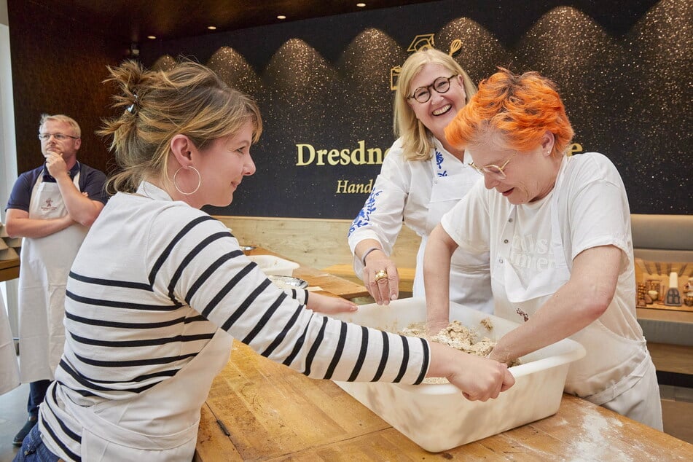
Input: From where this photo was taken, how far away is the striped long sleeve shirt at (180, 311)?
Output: 4 ft
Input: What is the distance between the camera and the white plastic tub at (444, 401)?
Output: 4 ft
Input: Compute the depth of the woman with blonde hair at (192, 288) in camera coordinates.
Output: 4 ft
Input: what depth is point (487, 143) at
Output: 5 ft
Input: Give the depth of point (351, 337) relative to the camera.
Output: 4 ft
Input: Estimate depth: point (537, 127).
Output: 5 ft
